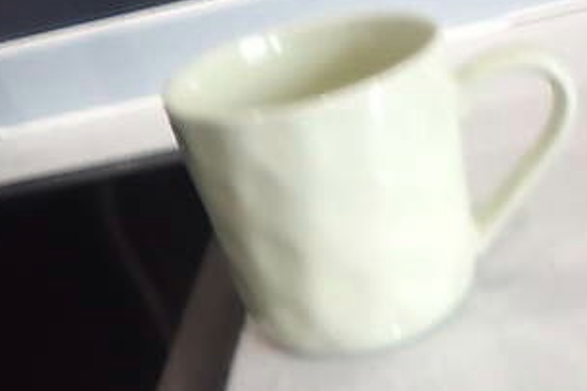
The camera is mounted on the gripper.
(1) How wide does the mug measure, in cm? Tell me briefly.
Solution: Roughly 12.3 centimeters.
(2) What distance is the mug from the camera at, in cm? Tell me briefly.
Solution: Roughly 24.4 centimeters from the viewpoint.
